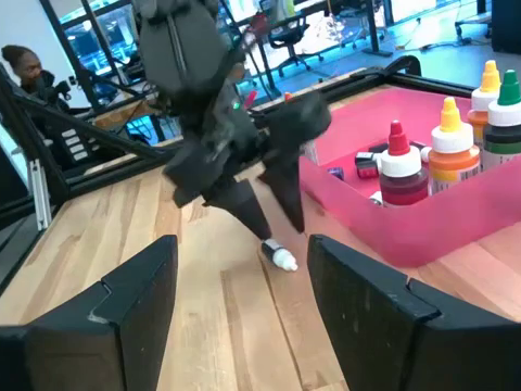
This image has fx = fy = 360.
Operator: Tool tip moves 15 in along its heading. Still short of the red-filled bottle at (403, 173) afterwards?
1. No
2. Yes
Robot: 1. No
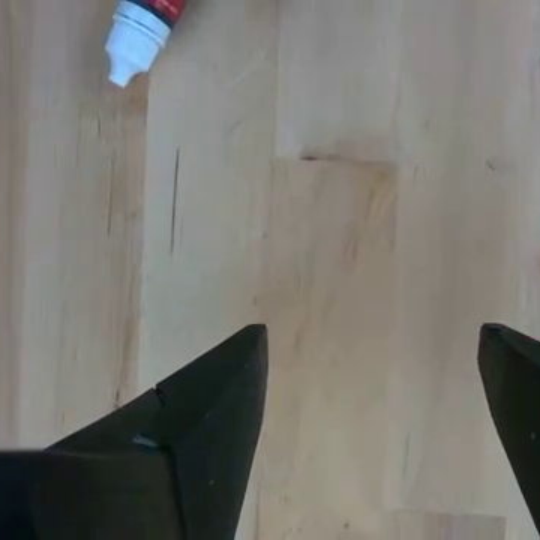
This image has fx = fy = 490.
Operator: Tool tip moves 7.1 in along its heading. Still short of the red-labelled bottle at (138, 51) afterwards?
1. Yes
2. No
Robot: 2. No
